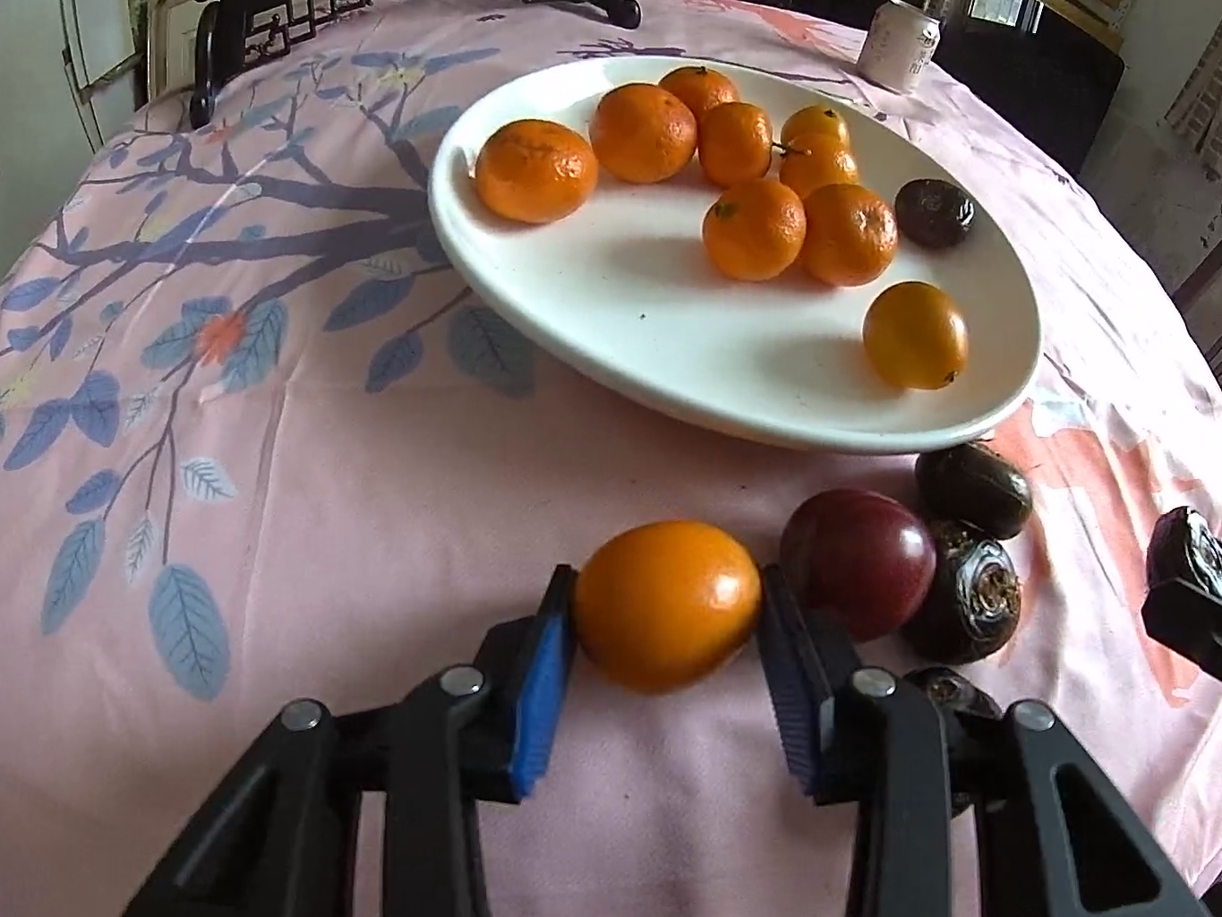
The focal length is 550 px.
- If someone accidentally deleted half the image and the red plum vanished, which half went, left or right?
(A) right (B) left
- A
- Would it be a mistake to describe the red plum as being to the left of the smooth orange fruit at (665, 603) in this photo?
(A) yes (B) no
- A
